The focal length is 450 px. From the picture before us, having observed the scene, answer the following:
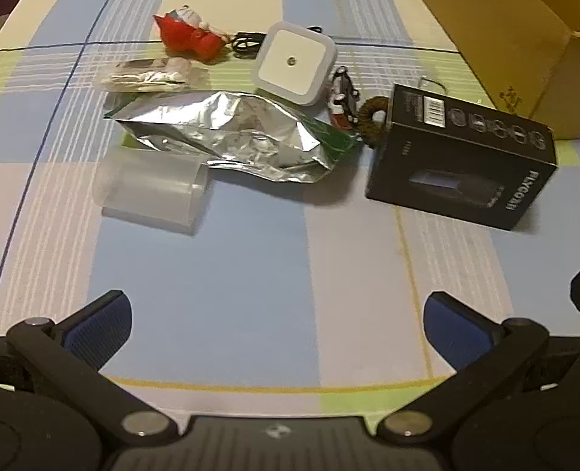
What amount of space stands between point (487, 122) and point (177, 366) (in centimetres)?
25.3

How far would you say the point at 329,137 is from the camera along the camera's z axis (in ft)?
1.028

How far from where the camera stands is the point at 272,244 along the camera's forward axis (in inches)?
12.05

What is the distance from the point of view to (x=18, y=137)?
33.6 centimetres

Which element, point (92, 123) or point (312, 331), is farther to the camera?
point (92, 123)

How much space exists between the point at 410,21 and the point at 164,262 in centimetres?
40.3

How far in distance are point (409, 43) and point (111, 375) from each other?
0.436 m

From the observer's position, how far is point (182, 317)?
0.890 ft

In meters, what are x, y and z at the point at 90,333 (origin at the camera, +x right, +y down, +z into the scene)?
(-0.053, 0.027, 0.111)

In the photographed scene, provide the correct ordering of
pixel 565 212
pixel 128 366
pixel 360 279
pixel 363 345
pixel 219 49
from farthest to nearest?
pixel 219 49 > pixel 565 212 > pixel 360 279 > pixel 363 345 > pixel 128 366

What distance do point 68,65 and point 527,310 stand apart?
18.39 inches

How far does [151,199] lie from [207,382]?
0.413 feet

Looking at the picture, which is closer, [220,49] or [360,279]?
[360,279]

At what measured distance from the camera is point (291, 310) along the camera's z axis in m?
0.281

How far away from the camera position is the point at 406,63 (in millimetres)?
435

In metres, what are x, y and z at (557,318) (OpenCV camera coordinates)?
(0.198, 0.066, 0.288)

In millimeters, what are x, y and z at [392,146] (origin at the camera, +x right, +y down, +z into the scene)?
(67, -57, 284)

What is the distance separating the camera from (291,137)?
1.010 ft

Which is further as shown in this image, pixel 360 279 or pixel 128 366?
pixel 360 279

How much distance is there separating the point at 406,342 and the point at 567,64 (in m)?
0.261

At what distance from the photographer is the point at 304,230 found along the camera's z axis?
314mm

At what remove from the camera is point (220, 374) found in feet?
0.836

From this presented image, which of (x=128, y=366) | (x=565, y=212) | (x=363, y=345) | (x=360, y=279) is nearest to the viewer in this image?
(x=128, y=366)
